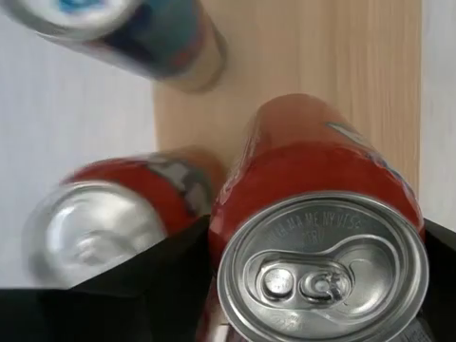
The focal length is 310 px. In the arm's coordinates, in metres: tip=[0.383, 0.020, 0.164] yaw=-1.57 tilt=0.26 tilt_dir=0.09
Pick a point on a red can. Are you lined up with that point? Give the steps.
Red can: at (314, 233)
Spot straight below the gripper: (302, 228)
Offset right in the picture ~ 0.000 m
Offset up in the picture ~ 0.008 m
Picture right, in the arm's axes = (cos(yaw), sin(yaw)) = (cos(-1.57), sin(-1.57)) = (0.001, -1.000)
Picture up, in the arm's axes = (-sin(yaw), cos(yaw)) = (1.000, 0.001)
Move = offset right * picture right + offset up * picture up = 0.000 * (0.001, -1.000) + 0.008 * (1.000, 0.001) = (0.008, 0.000) m
Target = tip + move = (0.383, 0.020) + (0.008, 0.000) = (0.391, 0.020) m
Length of the move = sqrt(0.008**2 + 0.000**2) = 0.008 m
Lined up (within 0.02 m)? 0.008 < 0.02, so yes
